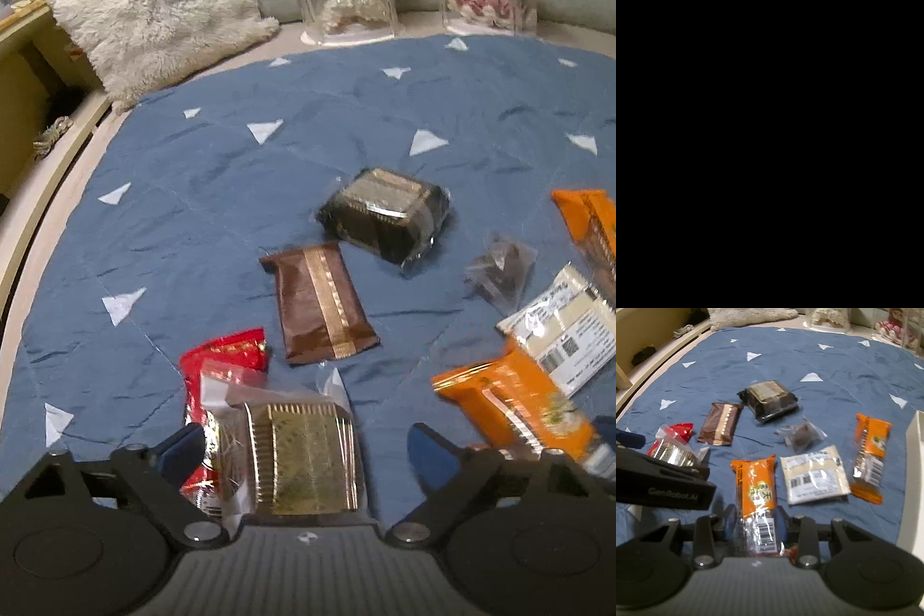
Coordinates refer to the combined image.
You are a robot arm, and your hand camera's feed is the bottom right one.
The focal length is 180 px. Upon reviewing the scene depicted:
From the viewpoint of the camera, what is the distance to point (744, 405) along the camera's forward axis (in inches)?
12.00

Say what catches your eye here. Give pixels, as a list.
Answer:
- orange foil snack packet (754,483)

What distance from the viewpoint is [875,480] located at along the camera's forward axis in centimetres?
19.6

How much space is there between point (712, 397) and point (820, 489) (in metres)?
0.264

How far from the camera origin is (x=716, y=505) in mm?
216

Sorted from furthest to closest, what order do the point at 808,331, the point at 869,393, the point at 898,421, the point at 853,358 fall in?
the point at 808,331 > the point at 853,358 > the point at 869,393 > the point at 898,421

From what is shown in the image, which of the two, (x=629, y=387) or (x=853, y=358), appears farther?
(x=629, y=387)

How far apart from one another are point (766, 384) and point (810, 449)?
0.460ft

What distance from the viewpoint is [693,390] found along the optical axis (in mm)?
337

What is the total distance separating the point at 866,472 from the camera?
19.4 cm

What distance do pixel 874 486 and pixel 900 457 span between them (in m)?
0.083

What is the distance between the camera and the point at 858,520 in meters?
0.187

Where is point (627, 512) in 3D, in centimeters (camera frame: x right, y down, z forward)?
(-23.1, 8.1, 20.6)

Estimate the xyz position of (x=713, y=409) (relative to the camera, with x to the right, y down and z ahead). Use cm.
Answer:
(-9.9, -9.3, 28.8)

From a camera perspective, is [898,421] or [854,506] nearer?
[854,506]

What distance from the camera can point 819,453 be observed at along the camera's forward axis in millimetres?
222

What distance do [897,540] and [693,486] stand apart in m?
0.238

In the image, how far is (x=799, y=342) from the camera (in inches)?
16.07
